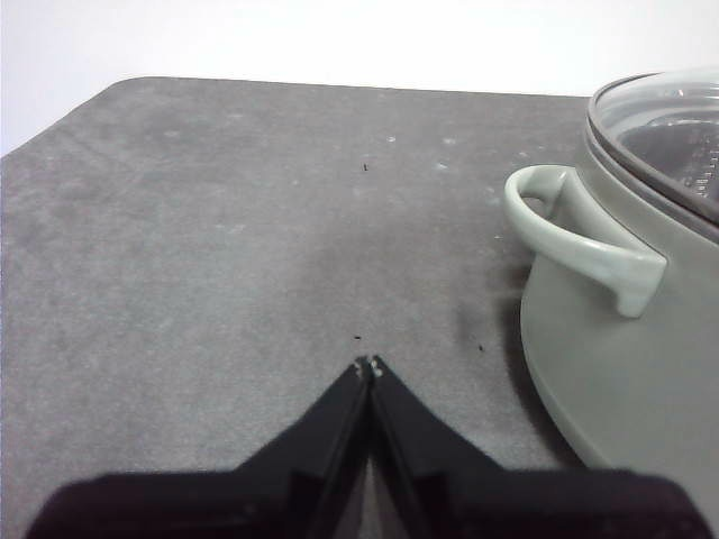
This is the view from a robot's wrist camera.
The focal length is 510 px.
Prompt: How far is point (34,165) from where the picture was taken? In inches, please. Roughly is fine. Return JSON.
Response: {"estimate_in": 19}

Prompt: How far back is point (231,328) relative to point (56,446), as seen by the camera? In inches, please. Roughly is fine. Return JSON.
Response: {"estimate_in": 3}

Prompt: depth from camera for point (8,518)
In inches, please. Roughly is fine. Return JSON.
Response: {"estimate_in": 8}

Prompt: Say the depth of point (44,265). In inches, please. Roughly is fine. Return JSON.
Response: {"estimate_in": 14}

